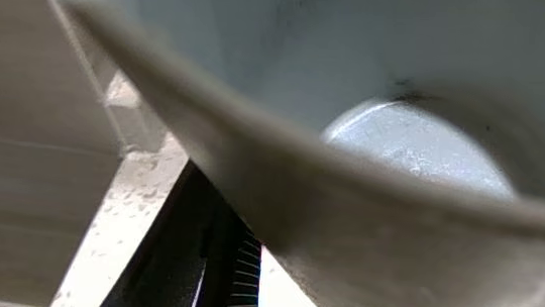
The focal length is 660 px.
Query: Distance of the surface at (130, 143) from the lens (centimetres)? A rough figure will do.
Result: ~36 centimetres
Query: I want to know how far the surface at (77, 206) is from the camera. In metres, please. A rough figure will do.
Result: ~0.44 metres
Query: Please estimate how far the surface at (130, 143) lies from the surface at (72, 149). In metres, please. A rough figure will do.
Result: ~0.04 metres
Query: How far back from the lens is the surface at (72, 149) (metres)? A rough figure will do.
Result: ~0.38 metres
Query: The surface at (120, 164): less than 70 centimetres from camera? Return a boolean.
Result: true
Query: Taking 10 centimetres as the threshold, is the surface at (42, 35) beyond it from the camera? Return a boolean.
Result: true
